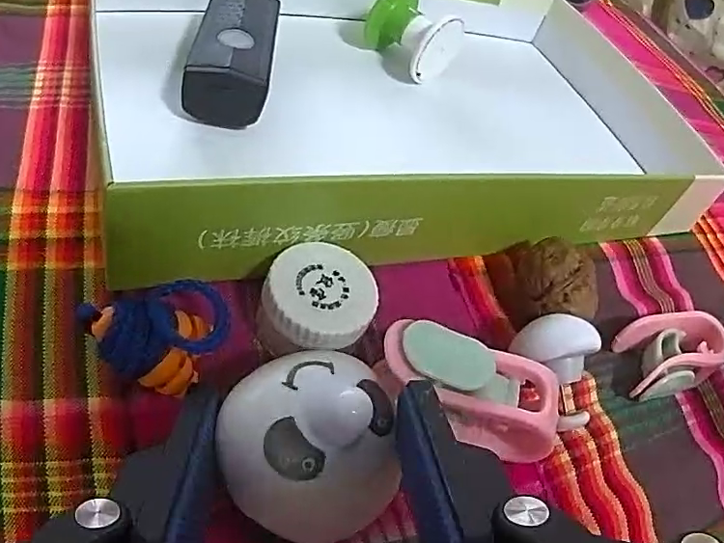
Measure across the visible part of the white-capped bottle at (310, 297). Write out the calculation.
Physical size ≈ 2.9 cm
Edges: (259, 301), (379, 292)
Size in pixels = √((379 - 259)² + (301 - 292)²) = 120 px
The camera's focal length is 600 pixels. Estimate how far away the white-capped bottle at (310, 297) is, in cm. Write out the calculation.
Depth = focal length × physical size / size in pixels = 600 × 2.9 / 120 = 14.5 cm
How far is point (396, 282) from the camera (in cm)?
16.8
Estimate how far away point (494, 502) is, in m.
0.08
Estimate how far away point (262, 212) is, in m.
0.14
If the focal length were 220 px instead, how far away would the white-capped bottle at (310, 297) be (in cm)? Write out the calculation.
Depth = focal length × physical size / size in pixels = 220 × 2.9 / 120 = 5.3 cm
